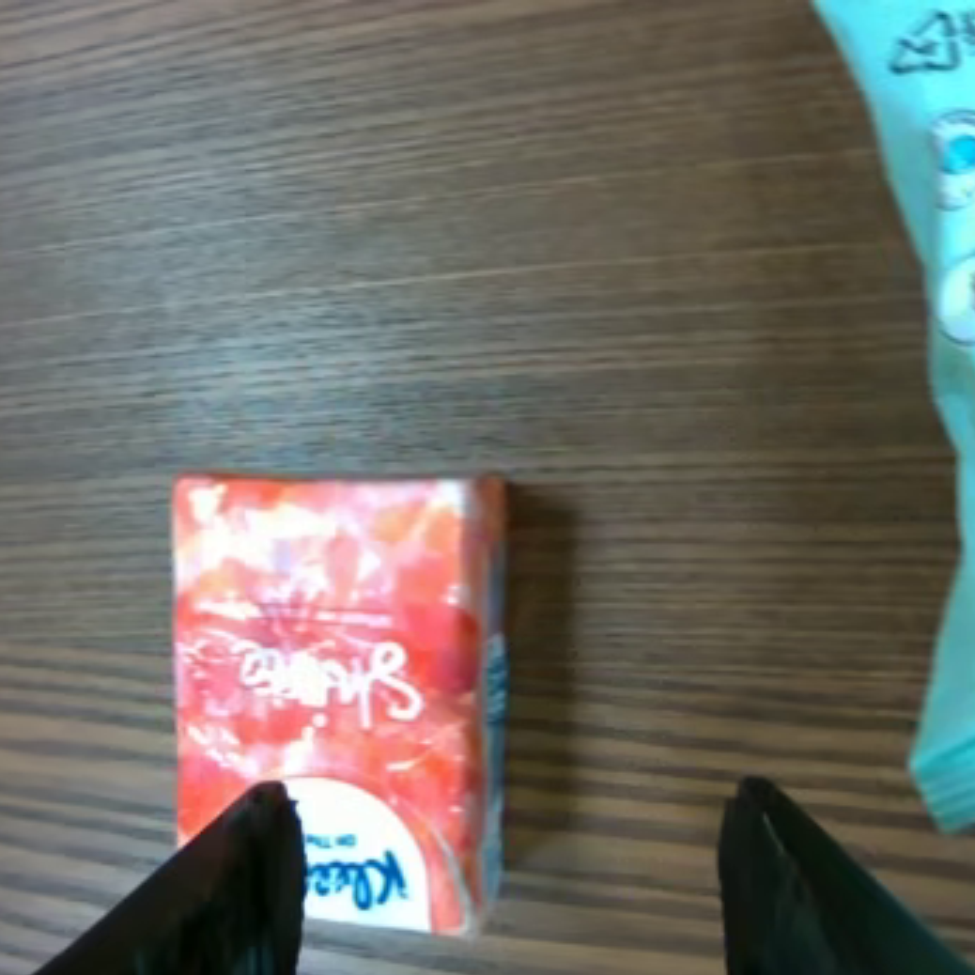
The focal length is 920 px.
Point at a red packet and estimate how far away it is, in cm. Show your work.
Pixel: (342, 672)
Edges: (339, 483), (339, 920)
Apparent size = 920 - 483 = 437 px
Actual size ≈ 6.9 cm
Distance from the camera = focal length * actual size / apparent size = 920 * 6.9 / 437 = 14.5 cm
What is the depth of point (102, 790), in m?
0.19
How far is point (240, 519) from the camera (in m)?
0.14
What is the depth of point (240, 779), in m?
0.15
